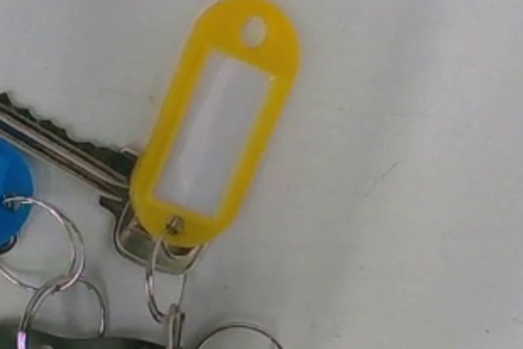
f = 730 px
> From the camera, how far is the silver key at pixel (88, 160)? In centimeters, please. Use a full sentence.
From the lens, the silver key at pixel (88, 160) is about 13.7 centimeters away.
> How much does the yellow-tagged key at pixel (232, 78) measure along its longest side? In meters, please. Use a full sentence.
Judging from the image, the yellow-tagged key at pixel (232, 78) is about 0.049 meters long.
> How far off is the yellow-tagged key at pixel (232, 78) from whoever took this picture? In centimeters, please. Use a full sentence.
From the lens, the yellow-tagged key at pixel (232, 78) is about 14.0 centimeters away.
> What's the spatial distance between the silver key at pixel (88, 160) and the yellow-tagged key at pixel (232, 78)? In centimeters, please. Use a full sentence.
The 3D distance between the silver key at pixel (88, 160) and the yellow-tagged key at pixel (232, 78) comes to 3.2 centimeters.
